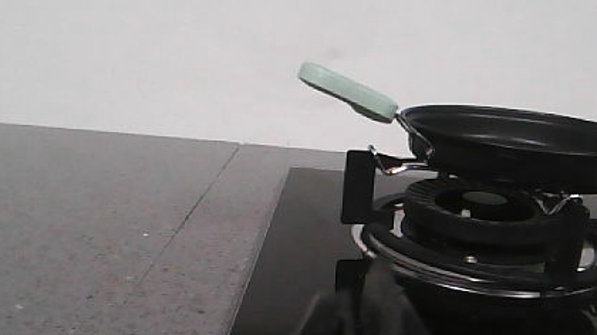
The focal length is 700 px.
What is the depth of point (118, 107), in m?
0.730
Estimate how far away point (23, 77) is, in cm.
71.8
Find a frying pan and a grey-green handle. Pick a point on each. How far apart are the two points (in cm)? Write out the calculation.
Frying pan: at (552, 152), depth: about 38.4 cm
Grey-green handle: at (364, 101), depth: about 40.3 cm
Offset in the image plane: about 10.8 cm
Depth offset = 40.3 - 38.4 = 1.9 cm
Total distance = sqrt(offset in the image plane^2 + depth offset^2) = sqrt(10.8^2 + 1.9^2) = 11.0 cm
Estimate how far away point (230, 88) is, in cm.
72.7
